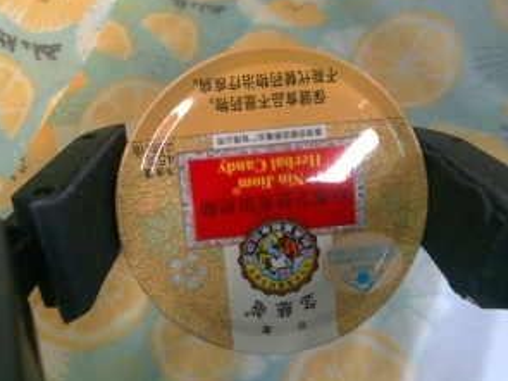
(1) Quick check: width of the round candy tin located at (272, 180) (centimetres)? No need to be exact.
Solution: 7 centimetres
